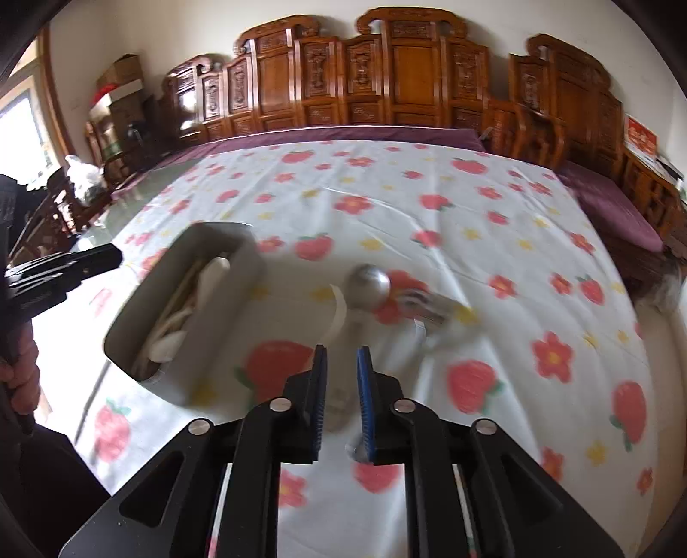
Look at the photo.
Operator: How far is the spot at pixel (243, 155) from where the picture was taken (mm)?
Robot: ~631 mm
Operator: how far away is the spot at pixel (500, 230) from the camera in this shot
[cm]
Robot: ~31.5 cm
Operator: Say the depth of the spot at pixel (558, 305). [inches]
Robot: ~8.9 in
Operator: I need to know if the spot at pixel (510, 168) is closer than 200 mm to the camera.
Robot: No
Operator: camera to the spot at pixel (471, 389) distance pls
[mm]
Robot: ~189 mm
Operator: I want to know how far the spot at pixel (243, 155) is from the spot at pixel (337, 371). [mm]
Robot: ~664 mm
